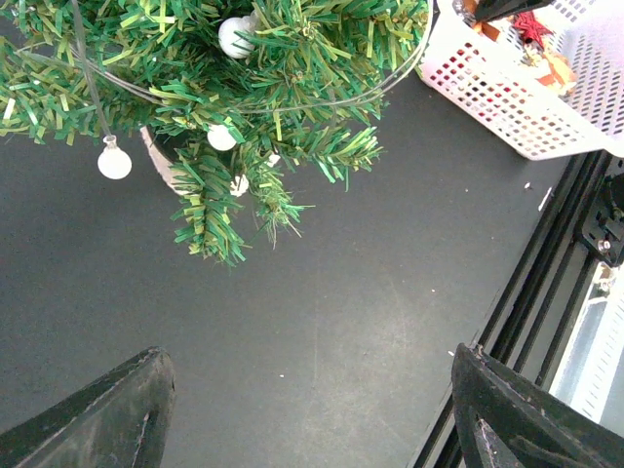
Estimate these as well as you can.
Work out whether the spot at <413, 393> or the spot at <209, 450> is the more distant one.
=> The spot at <413, 393> is farther.
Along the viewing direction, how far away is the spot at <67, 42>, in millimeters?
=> I'd say 135 mm.
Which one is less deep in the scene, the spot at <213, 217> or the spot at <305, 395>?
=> It looks like the spot at <213, 217> is nearer.
